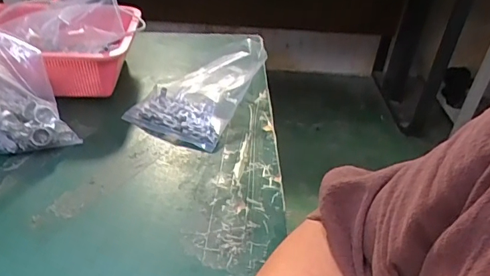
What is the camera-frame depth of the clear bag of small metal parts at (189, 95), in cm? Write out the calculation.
Edge pixels: (254, 35), (191, 145)
True span parallel to the image plane ≈ 17.5 cm
Span in the image = √((254 - 191)² + (145 - 35)²) = 127 px
Focal length ≈ 430 px
Depth = focal length · true span / span in the image = 430 · 17.5 / 127 = 59.3 cm
